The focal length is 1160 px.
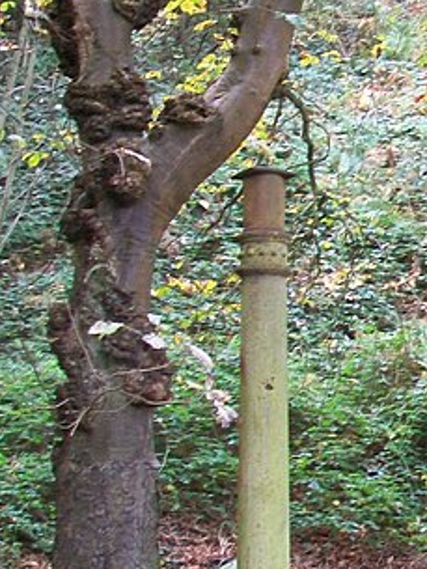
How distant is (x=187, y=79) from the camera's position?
7.29m

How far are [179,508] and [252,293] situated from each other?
448 cm

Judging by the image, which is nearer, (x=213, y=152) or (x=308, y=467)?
(x=213, y=152)

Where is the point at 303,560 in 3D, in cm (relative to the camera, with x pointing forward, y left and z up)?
(831, -64, -199)

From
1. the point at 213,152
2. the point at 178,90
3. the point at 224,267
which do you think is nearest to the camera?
the point at 213,152

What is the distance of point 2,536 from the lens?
7905 millimetres

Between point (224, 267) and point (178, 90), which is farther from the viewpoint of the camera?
point (224, 267)

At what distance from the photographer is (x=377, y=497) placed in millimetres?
8470

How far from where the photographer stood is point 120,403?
192 inches

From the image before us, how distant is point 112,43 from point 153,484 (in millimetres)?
1965

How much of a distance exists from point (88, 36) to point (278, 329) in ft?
5.56

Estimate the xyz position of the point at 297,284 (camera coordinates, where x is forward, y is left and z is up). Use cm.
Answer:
(1170, -84, 0)

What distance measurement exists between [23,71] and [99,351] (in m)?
9.87

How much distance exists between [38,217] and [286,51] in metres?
9.61

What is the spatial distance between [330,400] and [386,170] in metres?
4.91

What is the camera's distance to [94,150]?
5.13 m

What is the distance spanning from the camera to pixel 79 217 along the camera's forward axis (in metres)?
5.12

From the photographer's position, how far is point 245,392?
178 inches

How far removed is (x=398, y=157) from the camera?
14365mm

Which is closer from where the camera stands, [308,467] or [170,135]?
[170,135]

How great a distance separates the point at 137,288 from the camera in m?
5.05

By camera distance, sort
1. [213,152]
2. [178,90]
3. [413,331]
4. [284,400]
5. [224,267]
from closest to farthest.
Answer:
[284,400] → [213,152] → [178,90] → [413,331] → [224,267]

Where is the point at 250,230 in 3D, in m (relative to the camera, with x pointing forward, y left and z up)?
(4.61, -0.15, 0.21)
